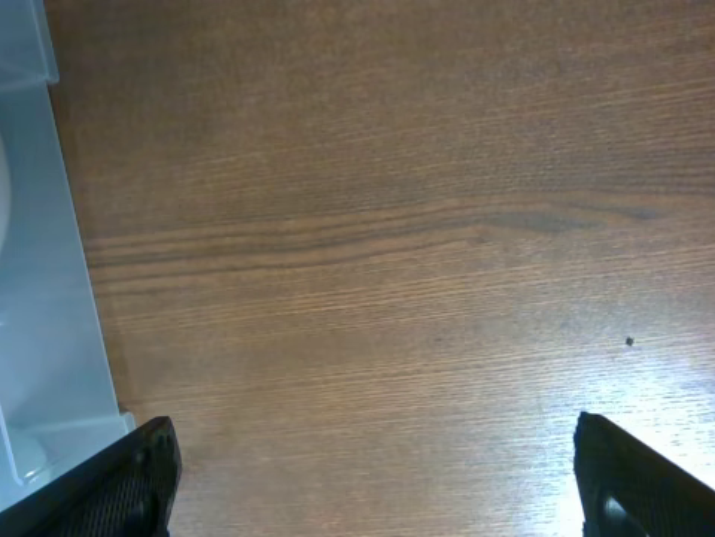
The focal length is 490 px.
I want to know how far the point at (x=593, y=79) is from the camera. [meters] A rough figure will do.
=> Approx. 0.26 m.
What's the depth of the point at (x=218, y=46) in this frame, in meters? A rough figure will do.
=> Approx. 0.28 m.
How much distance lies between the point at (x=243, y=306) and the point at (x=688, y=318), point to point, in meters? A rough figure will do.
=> Approx. 0.26 m.
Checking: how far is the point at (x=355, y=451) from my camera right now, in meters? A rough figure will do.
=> Approx. 0.30 m.
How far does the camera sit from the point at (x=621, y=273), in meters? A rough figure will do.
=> Approx. 0.27 m.
